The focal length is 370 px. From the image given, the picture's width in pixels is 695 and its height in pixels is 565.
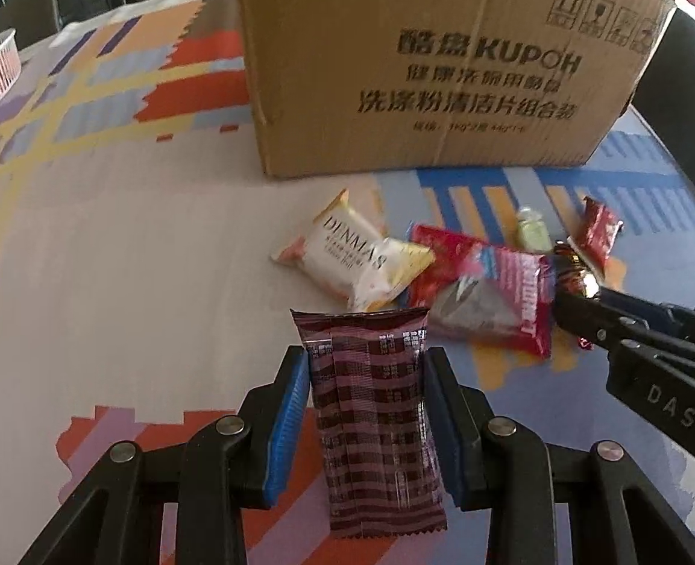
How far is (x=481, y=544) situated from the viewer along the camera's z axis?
123 millimetres

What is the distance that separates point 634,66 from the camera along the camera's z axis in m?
0.140

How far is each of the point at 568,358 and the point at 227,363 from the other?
167mm

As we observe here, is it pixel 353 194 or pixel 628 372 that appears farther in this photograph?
pixel 353 194

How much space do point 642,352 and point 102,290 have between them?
0.246m

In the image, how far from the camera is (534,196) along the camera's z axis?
0.703 feet

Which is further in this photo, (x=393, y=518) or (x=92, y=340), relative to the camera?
(x=92, y=340)

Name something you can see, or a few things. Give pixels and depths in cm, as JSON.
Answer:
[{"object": "maroon striped bar", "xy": [376, 421], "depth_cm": 11.9}, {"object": "tabletop", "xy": [87, 240], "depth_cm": 19.0}, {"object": "white pack", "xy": [355, 255], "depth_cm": 15.9}]

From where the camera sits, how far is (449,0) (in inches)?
4.60

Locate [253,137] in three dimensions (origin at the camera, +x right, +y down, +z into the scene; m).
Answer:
(-0.065, -0.097, 0.232)

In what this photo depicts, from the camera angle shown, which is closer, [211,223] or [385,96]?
[385,96]

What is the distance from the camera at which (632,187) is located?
226mm

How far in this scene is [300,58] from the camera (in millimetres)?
138

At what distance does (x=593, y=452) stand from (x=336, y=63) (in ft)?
0.552

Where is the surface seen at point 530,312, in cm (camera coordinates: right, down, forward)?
(8.6, 1.5, 15.9)

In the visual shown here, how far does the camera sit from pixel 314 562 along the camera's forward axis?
0.120 metres

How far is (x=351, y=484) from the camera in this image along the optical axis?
11.8 cm

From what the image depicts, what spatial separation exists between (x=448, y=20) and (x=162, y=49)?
34.0 cm
